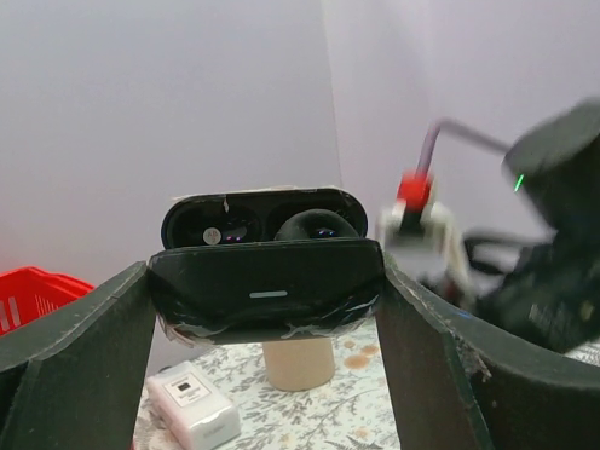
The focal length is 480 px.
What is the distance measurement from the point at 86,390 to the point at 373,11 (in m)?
0.929

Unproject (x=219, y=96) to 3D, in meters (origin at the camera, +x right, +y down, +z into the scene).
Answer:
(-0.146, -0.233, 0.845)

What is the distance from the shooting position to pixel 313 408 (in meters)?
0.658

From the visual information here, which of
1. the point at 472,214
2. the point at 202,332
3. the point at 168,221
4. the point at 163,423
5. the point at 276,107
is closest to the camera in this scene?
the point at 202,332

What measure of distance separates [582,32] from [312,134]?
49.8 centimetres

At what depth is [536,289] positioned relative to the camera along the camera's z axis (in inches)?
11.30

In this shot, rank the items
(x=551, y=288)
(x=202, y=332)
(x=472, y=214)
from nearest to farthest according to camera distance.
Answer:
(x=202, y=332) → (x=551, y=288) → (x=472, y=214)

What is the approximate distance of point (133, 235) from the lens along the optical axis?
0.770 meters

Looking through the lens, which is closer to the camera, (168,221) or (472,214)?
(168,221)

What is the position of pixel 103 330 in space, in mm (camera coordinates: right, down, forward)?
(-43, 23, 100)

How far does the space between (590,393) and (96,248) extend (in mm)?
766

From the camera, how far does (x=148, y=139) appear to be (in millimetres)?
767

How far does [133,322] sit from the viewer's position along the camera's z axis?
0.399 ft

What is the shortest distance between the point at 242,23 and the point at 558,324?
2.502ft

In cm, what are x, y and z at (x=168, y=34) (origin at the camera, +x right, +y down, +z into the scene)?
(-21.8, -31.7, 76.9)

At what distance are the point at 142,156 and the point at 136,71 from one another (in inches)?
5.32

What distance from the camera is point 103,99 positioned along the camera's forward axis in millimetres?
712

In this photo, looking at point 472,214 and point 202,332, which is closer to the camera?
point 202,332

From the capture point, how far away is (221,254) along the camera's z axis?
12.6cm

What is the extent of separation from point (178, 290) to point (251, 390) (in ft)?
2.094

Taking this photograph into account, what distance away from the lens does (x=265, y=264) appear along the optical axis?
0.414 feet

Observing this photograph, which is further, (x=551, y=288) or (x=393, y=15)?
(x=393, y=15)

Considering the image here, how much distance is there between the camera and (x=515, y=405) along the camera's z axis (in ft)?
0.216
